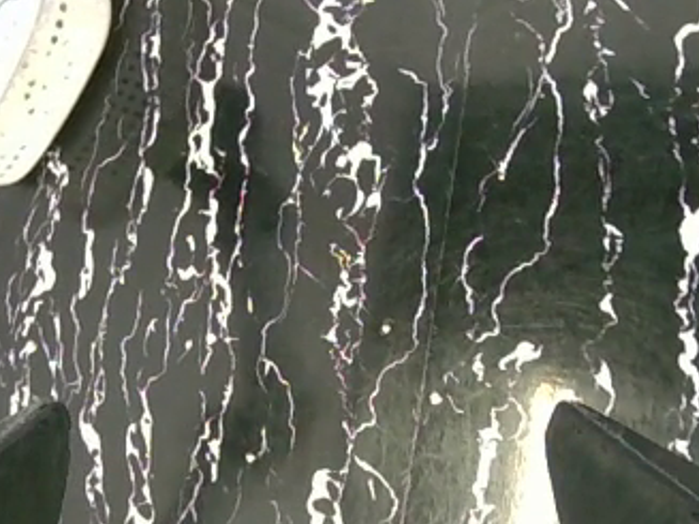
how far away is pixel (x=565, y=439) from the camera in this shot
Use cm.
About 13.9 cm
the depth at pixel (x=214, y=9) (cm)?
About 57.2 cm
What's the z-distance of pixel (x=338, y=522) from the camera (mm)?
About 472 mm
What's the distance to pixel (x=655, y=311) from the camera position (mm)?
About 386 mm
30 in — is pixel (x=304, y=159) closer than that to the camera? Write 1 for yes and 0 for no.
1
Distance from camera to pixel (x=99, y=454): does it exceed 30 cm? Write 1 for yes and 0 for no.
1
